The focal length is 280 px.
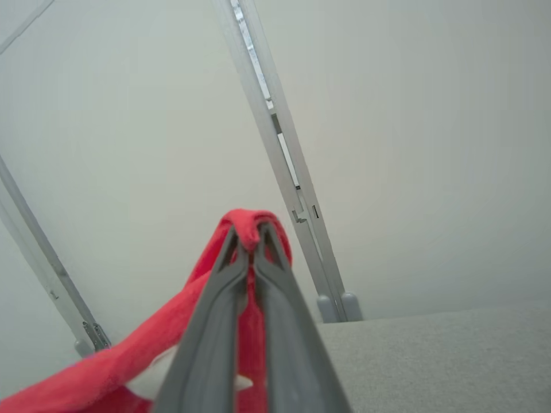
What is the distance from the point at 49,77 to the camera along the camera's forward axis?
0.73 meters

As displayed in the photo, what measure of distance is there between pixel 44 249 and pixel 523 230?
142.5cm

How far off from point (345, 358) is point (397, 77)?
530 millimetres

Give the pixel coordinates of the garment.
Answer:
(113,363)

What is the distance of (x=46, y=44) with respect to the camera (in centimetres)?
70.1

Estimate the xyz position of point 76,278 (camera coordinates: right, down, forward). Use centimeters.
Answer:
(-77.1, 28.1, 100.3)

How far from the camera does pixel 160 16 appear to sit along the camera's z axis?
62.7 cm

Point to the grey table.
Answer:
[446,345]

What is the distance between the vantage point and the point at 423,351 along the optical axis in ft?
1.33

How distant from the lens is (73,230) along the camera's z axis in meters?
0.92

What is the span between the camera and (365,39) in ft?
1.90

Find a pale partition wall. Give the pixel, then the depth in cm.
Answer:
[446,143], 61.9 cm

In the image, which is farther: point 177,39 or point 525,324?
point 177,39

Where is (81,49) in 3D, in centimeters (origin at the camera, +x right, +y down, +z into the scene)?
(-51.9, -42.7, 68.8)

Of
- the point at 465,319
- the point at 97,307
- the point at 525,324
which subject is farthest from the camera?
the point at 97,307

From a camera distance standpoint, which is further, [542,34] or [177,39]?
[177,39]

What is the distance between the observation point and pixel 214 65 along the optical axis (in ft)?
2.12

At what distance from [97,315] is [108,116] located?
0.80 m

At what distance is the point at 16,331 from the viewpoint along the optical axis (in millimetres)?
819

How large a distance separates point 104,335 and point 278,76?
1.17m
